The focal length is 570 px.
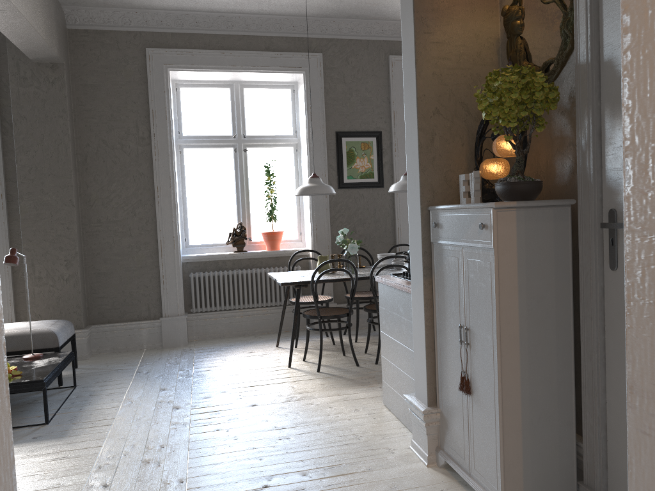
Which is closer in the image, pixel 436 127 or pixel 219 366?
pixel 436 127

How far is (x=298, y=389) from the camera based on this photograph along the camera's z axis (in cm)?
415

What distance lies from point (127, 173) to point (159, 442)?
3.15 meters

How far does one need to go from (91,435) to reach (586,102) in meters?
3.26

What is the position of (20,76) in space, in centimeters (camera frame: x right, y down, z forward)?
(-300, -153, 512)

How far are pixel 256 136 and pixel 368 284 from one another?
2.06m

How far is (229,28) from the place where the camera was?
5753 mm

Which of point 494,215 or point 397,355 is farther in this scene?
point 397,355

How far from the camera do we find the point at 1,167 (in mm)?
5266

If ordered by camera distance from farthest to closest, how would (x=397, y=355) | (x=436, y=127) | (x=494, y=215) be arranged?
(x=397, y=355), (x=436, y=127), (x=494, y=215)

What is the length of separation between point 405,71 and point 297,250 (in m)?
3.57

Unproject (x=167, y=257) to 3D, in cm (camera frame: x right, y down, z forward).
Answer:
(-185, 13, 568)

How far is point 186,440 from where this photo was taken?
10.8 feet

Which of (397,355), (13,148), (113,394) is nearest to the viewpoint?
(397,355)

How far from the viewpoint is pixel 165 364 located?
5.04m

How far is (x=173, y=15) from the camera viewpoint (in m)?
5.55

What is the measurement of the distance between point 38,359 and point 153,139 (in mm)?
2383

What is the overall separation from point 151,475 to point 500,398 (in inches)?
70.7

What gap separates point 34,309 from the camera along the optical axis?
524cm

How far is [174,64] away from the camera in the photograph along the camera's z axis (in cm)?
561

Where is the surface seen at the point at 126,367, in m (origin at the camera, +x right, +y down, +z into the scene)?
(-1.99, 1.08, 4.99)

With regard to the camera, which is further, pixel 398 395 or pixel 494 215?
pixel 398 395

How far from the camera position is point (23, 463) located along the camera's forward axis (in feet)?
10.0
